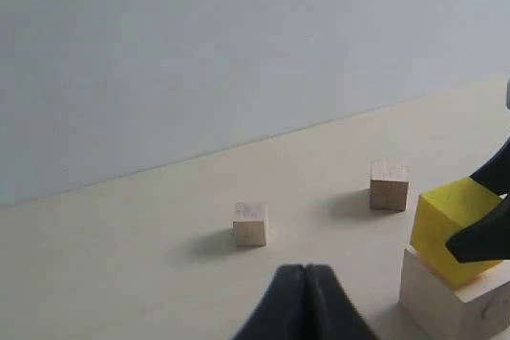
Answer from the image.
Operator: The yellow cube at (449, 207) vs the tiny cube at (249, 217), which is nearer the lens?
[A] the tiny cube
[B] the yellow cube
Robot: B
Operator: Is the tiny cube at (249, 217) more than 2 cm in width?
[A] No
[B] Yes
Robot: B
